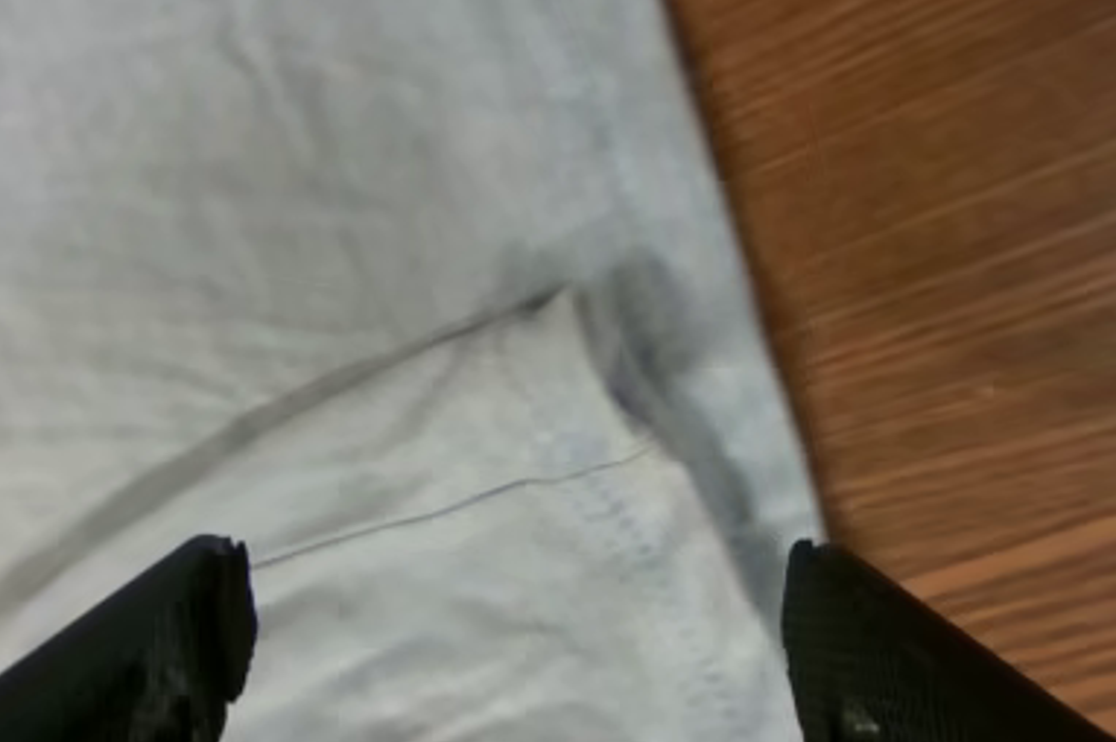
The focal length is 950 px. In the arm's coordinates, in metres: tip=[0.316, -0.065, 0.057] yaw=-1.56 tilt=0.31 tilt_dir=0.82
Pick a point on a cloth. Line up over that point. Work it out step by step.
Cloth: pixel (138, 92)
Going straight down, the gripper lands at: (611, 357)
Gap right in the picture ≈ -0.088 m
Gap up in the picture ≈ 0.043 m
Picture right, in the arm's axes = (cos(yaw), sin(yaw)) = (cos(-1.56), sin(-1.56)) = (0.011, -1.000)
Picture up, in the arm's axes = (-sin(yaw), cos(yaw)) = (1.000, 0.011)
Move = gap right × picture right + gap up × picture up = -0.088 × (0.011, -1.000) + 0.043 × (1.000, 0.011) = (0.042, 0.088) m
New position = tip + move = (0.316, -0.065) + (0.042, 0.088) = (0.358, 0.023) m
Distance to move = √(0.042² + 0.088²) = 0.098 m
Lined up before moving (within 0.02 m)? 0.098 ≥ 0.02, so no
